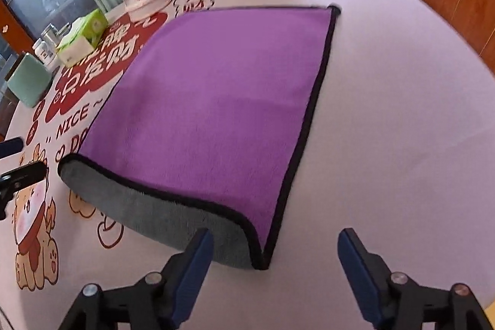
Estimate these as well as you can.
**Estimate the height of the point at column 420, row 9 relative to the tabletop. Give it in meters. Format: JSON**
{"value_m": 0.000}

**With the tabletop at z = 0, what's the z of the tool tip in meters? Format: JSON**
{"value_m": 0.051}

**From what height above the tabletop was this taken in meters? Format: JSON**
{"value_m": 0.184}

